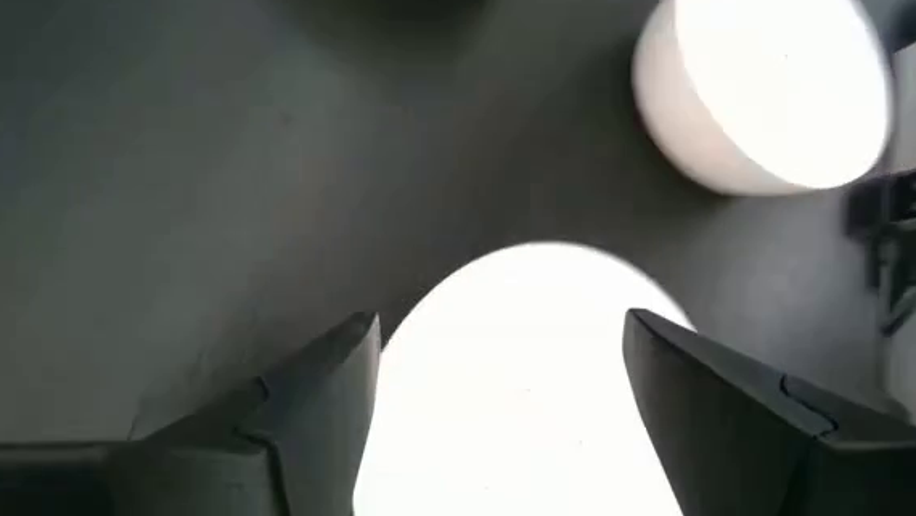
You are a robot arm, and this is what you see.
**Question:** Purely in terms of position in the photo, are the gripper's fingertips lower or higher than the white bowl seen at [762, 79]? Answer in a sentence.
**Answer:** The gripper's fingertips are lower in the photo.

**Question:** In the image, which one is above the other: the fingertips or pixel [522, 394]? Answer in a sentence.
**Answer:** In the image, the fingertips are above pixel [522, 394].

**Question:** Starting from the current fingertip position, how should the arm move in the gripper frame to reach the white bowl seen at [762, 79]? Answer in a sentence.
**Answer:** I'd say 7.8 inches right, 1.7 inches up and 10.9 inches forward.

